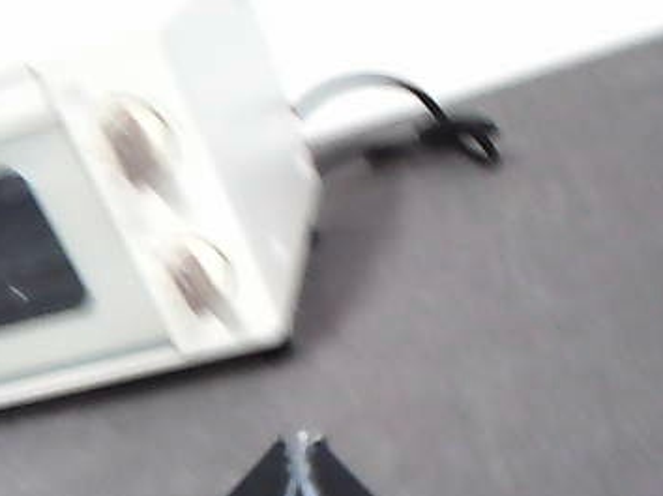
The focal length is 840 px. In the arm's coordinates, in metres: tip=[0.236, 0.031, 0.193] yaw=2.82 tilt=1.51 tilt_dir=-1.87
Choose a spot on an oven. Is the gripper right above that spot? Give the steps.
Oven: at (12, 251)
Where the gripper would land: below the picture
Offset right in the picture ~ -0.178 m
Offset up in the picture ~ 0.312 m
Picture right, in the arm's axes = (cos(yaw), sin(yaw)) = (cos(2.82), sin(2.82)) = (-0.949, 0.316)
Picture up, in the arm's axes = (-sin(yaw), cos(yaw)) = (-0.316, -0.949)
Move = offset right * picture right + offset up * picture up = -0.178 * (-0.949, 0.316) + 0.312 * (-0.316, -0.949) = (0.070, -0.352) m
New position = tip + move = (0.236, 0.031) + (0.070, -0.352) = (0.306, -0.321) m
Distance to move = sqrt(0.070**2 + (-0.352)**2) = 0.359 m
Lined up (within 0.02 m)? 0.359 >= 0.02, so no
